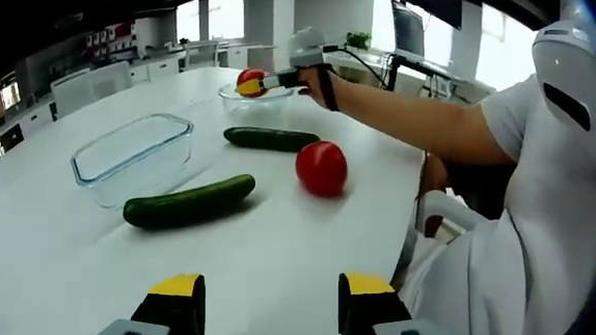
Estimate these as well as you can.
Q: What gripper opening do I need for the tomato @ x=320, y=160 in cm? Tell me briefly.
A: About 6 centimetres.
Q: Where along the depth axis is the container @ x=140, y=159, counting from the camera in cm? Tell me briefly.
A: Somewhere near 24 centimetres.
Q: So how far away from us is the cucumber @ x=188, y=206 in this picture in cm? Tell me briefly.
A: Around 22 centimetres.
